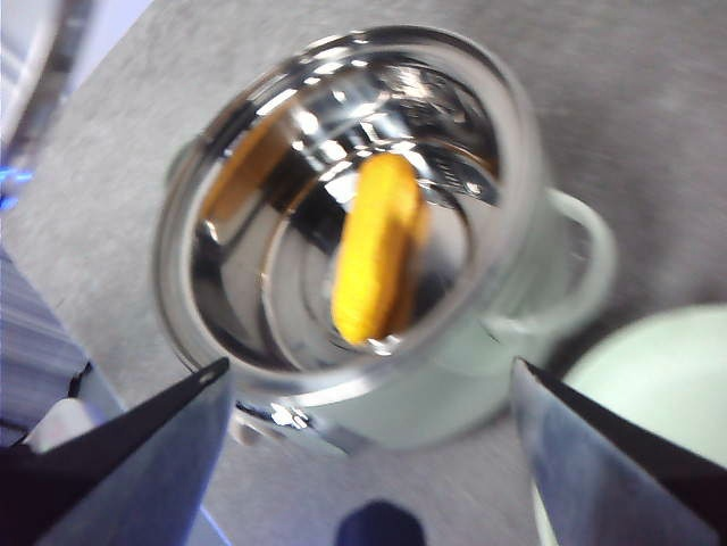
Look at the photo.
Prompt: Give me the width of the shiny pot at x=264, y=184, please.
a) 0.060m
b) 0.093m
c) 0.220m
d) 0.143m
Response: c

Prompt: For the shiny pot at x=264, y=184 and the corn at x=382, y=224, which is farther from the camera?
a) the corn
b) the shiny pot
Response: b

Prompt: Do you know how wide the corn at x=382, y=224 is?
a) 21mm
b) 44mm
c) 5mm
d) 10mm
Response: b

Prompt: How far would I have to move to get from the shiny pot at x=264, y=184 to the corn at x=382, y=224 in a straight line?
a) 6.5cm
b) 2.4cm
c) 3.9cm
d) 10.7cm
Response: d

